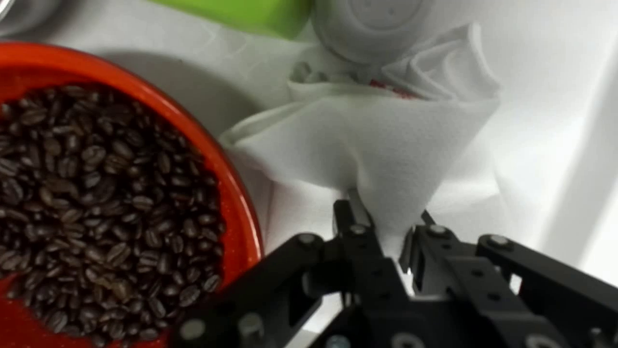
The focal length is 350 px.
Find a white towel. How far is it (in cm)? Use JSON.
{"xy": [376, 140], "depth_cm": 14.1}
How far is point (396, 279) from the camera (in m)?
0.095
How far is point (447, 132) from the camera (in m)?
0.138
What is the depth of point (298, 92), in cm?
15.4
